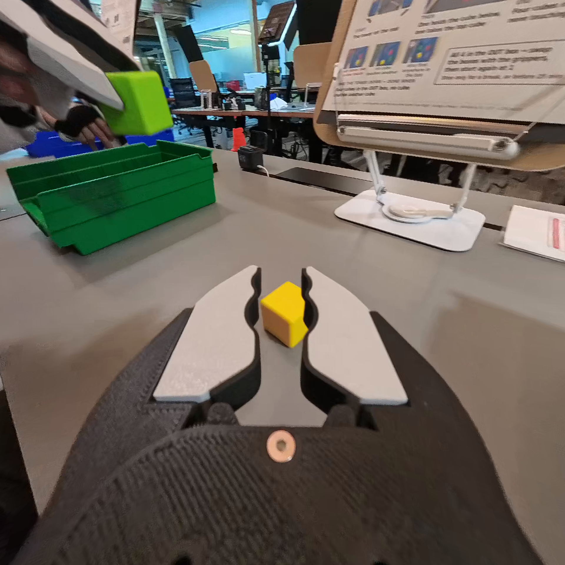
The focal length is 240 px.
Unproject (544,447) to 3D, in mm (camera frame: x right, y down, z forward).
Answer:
(181, 114, 164)

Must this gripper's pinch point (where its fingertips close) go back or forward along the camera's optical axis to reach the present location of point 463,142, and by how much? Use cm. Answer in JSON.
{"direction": "forward", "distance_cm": 11.5}

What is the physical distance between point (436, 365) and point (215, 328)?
0.215 meters

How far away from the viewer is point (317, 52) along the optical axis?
1.635 meters

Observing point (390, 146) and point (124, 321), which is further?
point (390, 146)

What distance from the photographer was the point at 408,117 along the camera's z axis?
0.973 ft

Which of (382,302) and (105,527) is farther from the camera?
(382,302)

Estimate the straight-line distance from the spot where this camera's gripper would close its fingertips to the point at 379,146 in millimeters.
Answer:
297

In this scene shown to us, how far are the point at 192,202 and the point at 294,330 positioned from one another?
0.383m

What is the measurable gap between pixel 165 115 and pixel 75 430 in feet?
0.915

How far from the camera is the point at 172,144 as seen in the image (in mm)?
529

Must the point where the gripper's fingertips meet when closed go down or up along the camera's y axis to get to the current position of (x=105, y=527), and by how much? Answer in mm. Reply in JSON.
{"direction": "down", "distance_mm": 48}

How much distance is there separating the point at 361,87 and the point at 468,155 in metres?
0.168

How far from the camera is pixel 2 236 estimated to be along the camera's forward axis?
0.438 m

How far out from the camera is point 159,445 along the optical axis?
50 millimetres

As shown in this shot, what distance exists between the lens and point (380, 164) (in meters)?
3.061

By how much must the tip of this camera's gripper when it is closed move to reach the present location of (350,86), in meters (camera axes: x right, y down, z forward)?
(0.096, -0.269, 0.189)

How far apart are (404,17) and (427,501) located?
45.5cm

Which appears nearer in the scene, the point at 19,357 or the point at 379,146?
the point at 19,357

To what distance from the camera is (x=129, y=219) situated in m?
0.397

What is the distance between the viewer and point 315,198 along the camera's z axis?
51.7 centimetres

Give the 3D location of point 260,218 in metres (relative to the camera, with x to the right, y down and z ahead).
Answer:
(-0.042, -0.123, 0.455)

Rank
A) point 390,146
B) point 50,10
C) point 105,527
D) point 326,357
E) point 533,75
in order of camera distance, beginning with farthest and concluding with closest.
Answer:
point 390,146 → point 533,75 → point 50,10 → point 326,357 → point 105,527

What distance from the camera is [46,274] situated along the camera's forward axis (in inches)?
13.42

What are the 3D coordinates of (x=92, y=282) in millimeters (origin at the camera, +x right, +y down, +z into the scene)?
(-258, 1, 322)

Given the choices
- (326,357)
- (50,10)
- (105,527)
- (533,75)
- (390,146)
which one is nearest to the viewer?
(105,527)

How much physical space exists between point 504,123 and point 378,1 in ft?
0.760
